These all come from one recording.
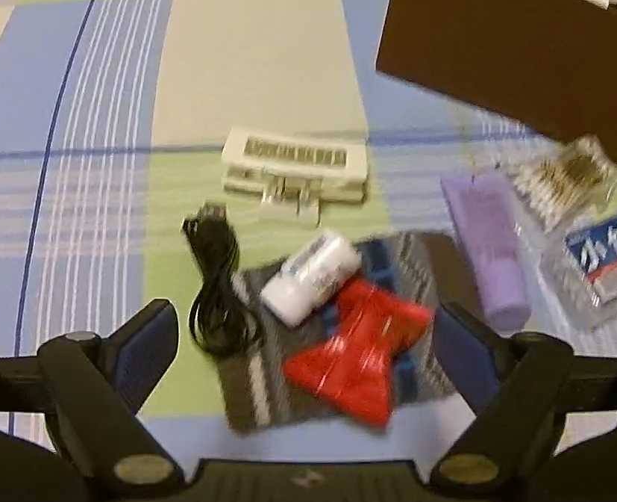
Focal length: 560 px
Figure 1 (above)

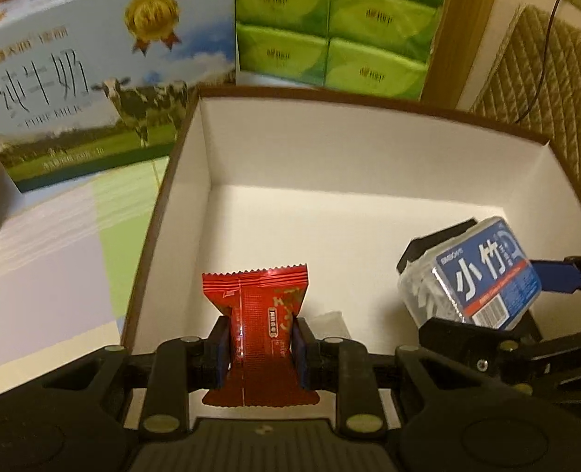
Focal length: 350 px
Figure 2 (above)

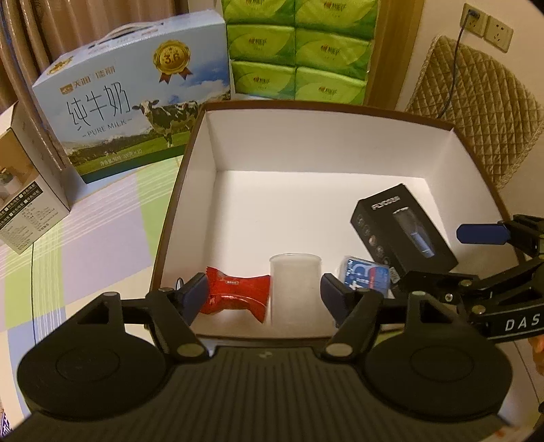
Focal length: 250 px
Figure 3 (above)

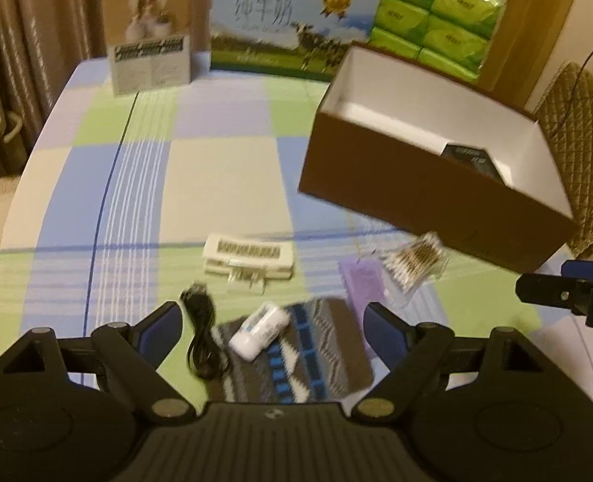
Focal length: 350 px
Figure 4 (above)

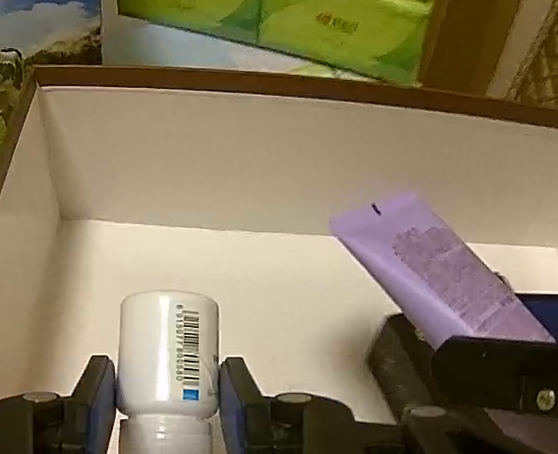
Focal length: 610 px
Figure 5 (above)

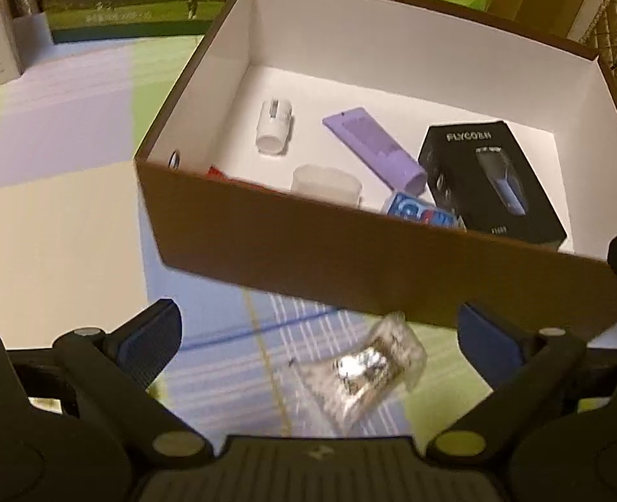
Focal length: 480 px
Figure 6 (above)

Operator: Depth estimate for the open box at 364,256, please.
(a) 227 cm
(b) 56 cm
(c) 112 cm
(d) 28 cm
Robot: d
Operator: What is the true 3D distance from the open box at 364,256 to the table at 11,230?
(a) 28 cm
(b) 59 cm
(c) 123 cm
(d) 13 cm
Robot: a
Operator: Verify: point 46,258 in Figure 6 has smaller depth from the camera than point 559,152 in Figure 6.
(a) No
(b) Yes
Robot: b
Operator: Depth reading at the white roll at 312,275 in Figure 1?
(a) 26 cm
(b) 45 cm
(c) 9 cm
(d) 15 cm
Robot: a
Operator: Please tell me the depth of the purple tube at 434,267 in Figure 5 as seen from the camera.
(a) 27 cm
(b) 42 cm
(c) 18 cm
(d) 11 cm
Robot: c
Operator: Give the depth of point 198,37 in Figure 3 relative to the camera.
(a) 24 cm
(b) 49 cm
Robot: a
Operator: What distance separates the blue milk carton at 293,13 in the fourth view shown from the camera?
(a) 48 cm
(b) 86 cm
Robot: a
